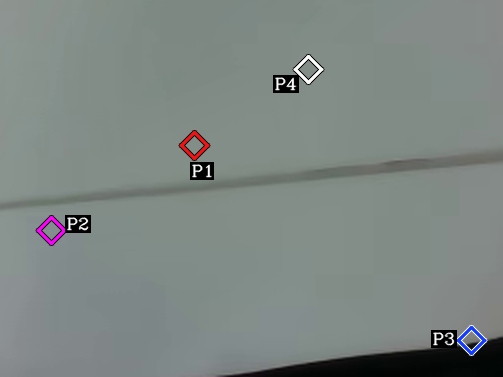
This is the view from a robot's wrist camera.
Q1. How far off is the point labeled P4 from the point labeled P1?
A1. 5.7 centimetres

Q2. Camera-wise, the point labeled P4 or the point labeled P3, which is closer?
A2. The point labeled P3

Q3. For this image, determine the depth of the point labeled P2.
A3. 47.1 centimetres

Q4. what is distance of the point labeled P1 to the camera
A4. 45.8 centimetres

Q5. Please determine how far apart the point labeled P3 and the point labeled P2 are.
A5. 20.7 centimetres

